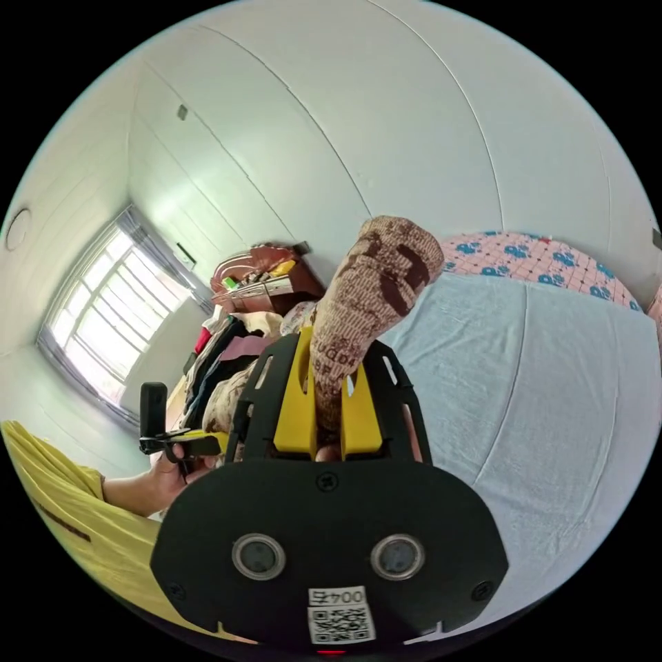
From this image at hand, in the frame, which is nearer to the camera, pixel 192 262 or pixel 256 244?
pixel 256 244

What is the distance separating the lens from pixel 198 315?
2837 mm

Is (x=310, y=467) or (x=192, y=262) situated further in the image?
(x=192, y=262)

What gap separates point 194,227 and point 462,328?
2.340m

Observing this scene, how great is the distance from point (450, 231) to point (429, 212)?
12.0cm

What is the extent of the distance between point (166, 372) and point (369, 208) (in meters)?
3.551

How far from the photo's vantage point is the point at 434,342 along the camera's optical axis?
1.360 feet

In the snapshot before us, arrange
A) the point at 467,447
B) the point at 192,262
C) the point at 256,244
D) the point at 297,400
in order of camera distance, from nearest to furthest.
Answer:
the point at 297,400
the point at 467,447
the point at 256,244
the point at 192,262

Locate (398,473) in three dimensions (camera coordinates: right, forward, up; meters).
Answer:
(0.020, 0.046, -0.040)

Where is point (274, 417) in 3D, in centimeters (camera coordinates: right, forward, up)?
(-2.1, 6.8, -3.0)

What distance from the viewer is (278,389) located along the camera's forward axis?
7.8 cm

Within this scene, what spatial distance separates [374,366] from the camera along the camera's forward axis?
89 millimetres

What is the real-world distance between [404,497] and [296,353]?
0.250ft

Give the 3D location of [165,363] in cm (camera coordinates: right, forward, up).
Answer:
(-269.1, 246.0, -43.1)

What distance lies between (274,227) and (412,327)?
1125 mm

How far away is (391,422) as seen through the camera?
0.067 meters

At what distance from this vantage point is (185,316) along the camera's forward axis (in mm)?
2665

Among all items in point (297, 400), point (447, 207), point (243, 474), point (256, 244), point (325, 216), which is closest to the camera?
point (243, 474)

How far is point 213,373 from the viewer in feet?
3.960

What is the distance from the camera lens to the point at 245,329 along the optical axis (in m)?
1.422

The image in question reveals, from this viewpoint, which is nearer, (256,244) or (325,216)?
(325,216)

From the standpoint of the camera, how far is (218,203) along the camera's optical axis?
1130 millimetres

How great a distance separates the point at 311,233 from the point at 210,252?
1468mm
